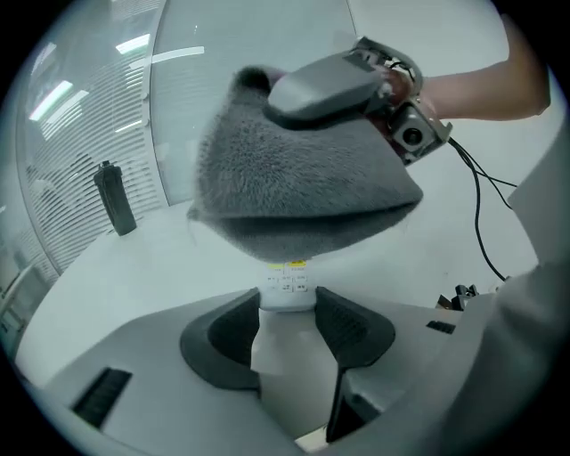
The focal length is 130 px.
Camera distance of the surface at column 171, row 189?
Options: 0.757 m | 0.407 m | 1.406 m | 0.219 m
0.407 m
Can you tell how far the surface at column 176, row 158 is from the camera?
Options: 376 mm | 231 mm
376 mm
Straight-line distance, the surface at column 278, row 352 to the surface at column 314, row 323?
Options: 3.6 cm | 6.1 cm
3.6 cm
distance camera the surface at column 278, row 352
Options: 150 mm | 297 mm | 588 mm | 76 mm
76 mm
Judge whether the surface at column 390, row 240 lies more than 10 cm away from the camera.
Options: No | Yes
Yes
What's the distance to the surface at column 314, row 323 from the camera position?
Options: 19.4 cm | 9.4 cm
9.4 cm
